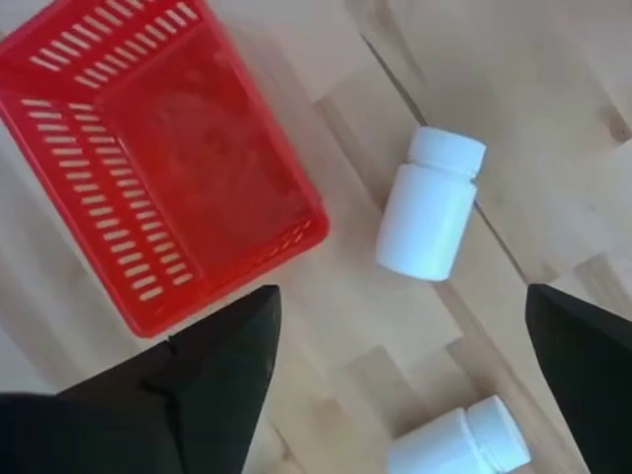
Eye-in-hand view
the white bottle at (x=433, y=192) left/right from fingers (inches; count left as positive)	-0.7
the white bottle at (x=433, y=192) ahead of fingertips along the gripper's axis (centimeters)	9.7
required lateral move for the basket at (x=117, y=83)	left
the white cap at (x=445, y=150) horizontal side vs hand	right
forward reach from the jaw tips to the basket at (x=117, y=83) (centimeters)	16.7
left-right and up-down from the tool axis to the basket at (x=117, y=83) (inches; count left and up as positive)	(6.3, 2.0)
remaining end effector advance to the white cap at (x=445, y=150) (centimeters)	10.1
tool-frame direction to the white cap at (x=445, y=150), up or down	up
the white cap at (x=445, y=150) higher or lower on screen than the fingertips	higher
